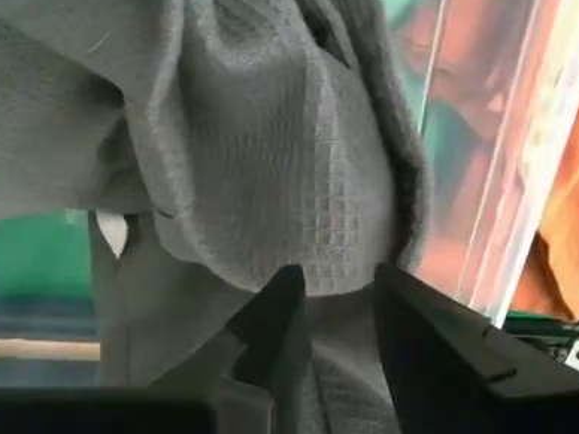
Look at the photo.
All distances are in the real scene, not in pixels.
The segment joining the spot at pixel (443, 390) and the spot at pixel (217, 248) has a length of 7.7 cm.
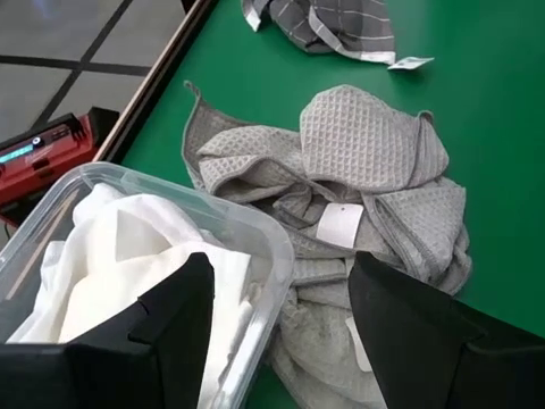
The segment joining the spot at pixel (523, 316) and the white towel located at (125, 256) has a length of 32.4 cm.
